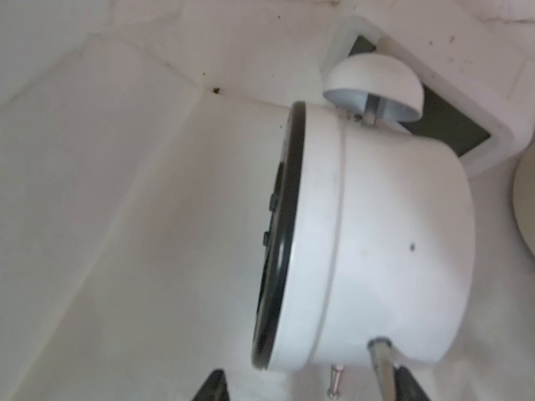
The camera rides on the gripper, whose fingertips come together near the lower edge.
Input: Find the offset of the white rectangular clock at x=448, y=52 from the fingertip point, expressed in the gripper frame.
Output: Right by 46 mm, up by 73 mm, forward by 60 mm.
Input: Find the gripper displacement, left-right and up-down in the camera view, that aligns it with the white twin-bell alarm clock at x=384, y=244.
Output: Right by 19 mm, up by 37 mm.
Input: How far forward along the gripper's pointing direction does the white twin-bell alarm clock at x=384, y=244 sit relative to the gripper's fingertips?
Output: About 11 mm.
